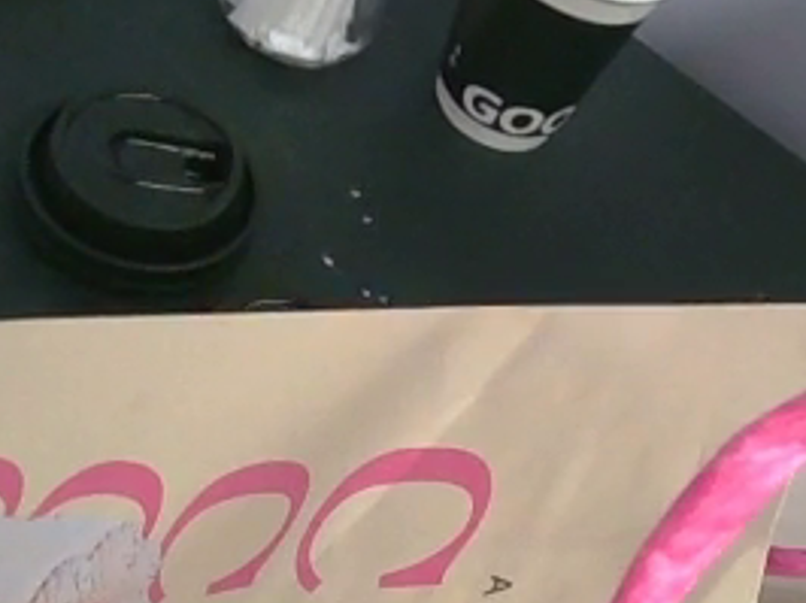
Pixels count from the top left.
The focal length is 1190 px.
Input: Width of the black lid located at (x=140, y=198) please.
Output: 8.1 centimetres
